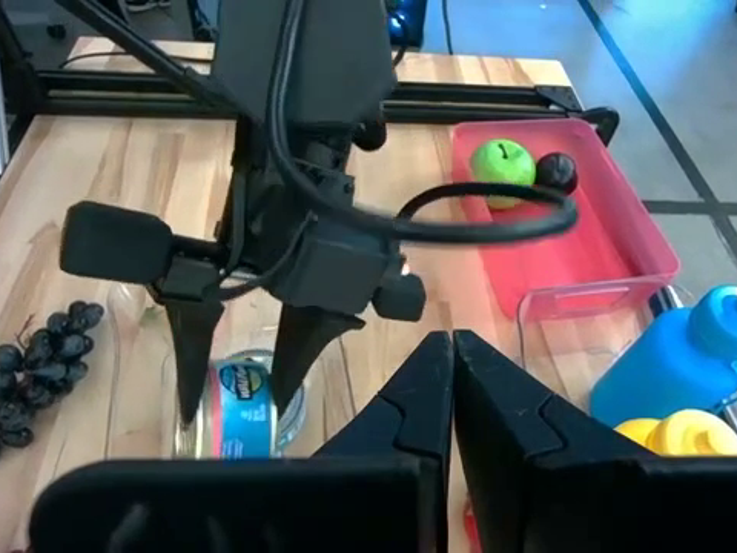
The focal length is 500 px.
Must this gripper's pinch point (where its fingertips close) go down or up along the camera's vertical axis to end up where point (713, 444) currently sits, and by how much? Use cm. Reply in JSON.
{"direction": "down", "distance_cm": 7.1}

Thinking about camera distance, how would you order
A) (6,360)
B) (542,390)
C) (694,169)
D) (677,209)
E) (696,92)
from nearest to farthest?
(542,390), (6,360), (677,209), (694,169), (696,92)

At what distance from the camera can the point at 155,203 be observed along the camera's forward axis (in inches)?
23.22

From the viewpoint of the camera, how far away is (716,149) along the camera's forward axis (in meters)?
2.091

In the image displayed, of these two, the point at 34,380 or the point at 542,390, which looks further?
the point at 34,380

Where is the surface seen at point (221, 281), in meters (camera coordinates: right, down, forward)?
(-0.071, 0.003, 0.251)

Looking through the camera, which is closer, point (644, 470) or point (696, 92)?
point (644, 470)

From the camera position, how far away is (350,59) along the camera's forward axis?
179 millimetres

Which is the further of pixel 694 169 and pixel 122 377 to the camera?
pixel 694 169

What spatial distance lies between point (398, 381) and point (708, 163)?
249.5cm

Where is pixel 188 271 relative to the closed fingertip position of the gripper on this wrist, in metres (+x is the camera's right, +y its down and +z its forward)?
(-0.103, -0.020, 0.129)

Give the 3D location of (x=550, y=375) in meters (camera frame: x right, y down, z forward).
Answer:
(0.180, 0.098, 0.480)

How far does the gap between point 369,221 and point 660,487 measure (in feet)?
0.604

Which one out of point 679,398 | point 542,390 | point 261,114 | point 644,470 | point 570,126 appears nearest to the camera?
point 644,470

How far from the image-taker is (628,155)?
202.4cm

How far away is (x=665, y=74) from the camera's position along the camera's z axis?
2461 millimetres

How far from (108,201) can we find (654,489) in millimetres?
643

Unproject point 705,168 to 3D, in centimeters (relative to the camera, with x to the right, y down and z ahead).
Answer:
(145.2, -46.7, 201.0)

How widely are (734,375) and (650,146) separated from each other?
210.9 cm

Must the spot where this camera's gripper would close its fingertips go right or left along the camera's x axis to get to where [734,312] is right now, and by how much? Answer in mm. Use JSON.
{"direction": "right", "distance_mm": 221}

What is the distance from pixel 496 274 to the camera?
1.770ft

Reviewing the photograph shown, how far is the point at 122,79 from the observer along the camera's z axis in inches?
27.15

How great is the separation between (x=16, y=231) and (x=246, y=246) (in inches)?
17.34

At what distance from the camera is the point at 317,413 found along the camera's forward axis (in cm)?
45.1

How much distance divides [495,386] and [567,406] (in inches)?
0.45

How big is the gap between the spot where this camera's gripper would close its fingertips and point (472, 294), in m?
0.437

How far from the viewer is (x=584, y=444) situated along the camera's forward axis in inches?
2.31
